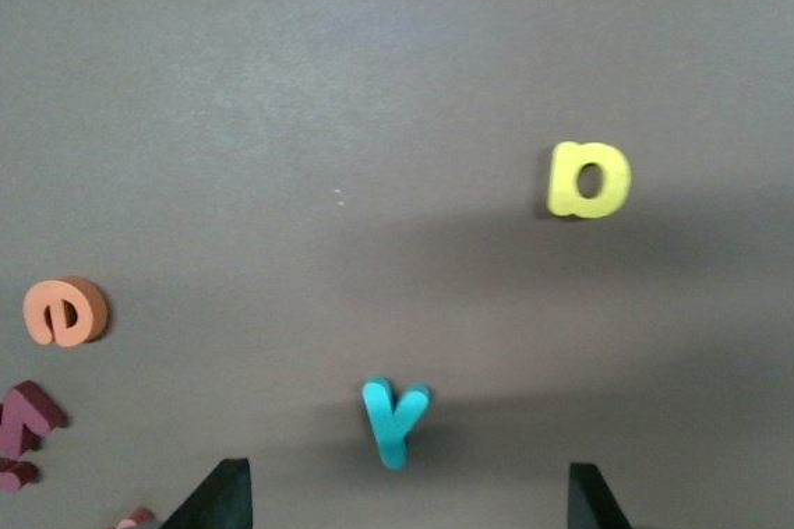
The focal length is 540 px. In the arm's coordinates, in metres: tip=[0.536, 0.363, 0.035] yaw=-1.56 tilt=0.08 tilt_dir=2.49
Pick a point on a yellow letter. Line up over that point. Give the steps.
Yellow letter: pixel (572, 157)
Where the gripper would land: (425, 417)
Gap right in the picture ≈ 0.050 m
Gap up in the picture ≈ 0.094 m
Picture right, in the arm's axes = (cos(yaw), sin(yaw)) = (cos(-1.56), sin(-1.56)) = (0.011, -1.000)
Picture up, in the arm's axes = (-sin(yaw), cos(yaw)) = (1.000, 0.011)
Move = gap right × picture right + gap up × picture up = 0.050 × (0.011, -1.000) + 0.094 × (1.000, 0.011) = (0.095, -0.049) m
Target = tip + move = (0.536, 0.363) + (0.095, -0.049) = (0.631, 0.314) m
Distance to move = √(0.095² + (-0.049)²) = 0.107 m
Lined up to begin with (within 0.02 m)? 0.107 ≥ 0.02, so no
